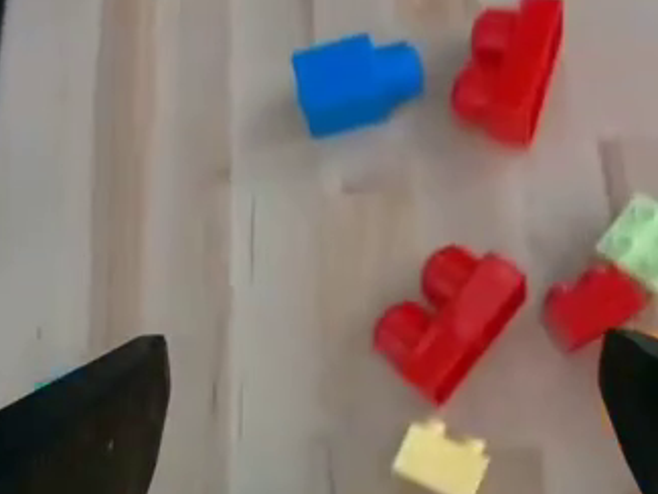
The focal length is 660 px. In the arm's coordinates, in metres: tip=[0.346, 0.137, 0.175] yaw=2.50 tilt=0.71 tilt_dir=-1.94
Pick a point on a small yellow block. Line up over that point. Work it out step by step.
Small yellow block: pixel (440, 462)
Spot straight below the gripper: (460, 433)
Gap right in the picture ≈ -0.006 m
Gap up in the picture ≈ -0.012 m
Picture right, in the arm's axes = (cos(yaw), sin(yaw)) = (cos(2.50), sin(2.50)) = (-0.801, 0.598)
Picture up, in the arm's axes = (-sin(yaw), cos(yaw)) = (-0.598, -0.801)
Move = gap right * picture right + gap up * picture up = -0.006 * (-0.801, 0.598) + (-0.012) * (-0.598, -0.801) = (0.012, 0.006) m
New position = tip + move = (0.346, 0.137) + (0.012, 0.006) = (0.358, 0.143) m
Length of the move = sqrt(0.012^2 + 0.006^2) = 0.013 m
Lined up already (within 0.02 m)? 0.013 < 0.02, so yes
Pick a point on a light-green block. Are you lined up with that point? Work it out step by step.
Light-green block: pixel (648, 239)
Spot straight below the gripper: (460, 433)
Gap right in the picture ≈ 0.082 m
Gap up in the picture ≈ 0.076 m
Picture right, in the arm's axes = (cos(yaw), sin(yaw)) = (cos(2.50), sin(2.50)) = (-0.801, 0.598)
Picture up, in the arm's axes = (-sin(yaw), cos(yaw)) = (-0.598, -0.801)
Move = gap right * picture right + gap up * picture up = 0.082 * (-0.801, 0.598) + 0.076 * (-0.598, -0.801) = (-0.111, -0.012) m
New position = tip + move = (0.346, 0.137) + (-0.111, -0.012) = (0.235, 0.125) m
Length of the move = sqrt((-0.111)^2 + (-0.012)^2) = 0.112 m
Lined up (within 0.02 m)? 0.112 >= 0.02, so no
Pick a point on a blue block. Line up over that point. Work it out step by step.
Blue block: pixel (357, 81)
Spot straight below the gripper: (460, 433)
Gap right in the picture ≈ -0.036 m
Gap up in the picture ≈ 0.155 m
Picture right, in the arm's axes = (cos(yaw), sin(yaw)) = (cos(2.50), sin(2.50)) = (-0.801, 0.598)
Picture up, in the arm's axes = (-sin(yaw), cos(yaw)) = (-0.598, -0.801)
Move = gap right * picture right + gap up * picture up = -0.036 * (-0.801, 0.598) + 0.155 * (-0.598, -0.801) = (-0.064, -0.146) m
New position = tip + move = (0.346, 0.137) + (-0.064, -0.146) = (0.282, -0.009) m
Length of the move = sqrt((-0.064)^2 + (-0.146)^2) = 0.159 m
Lined up already (within 0.02 m)? 0.159 >= 0.02, so no
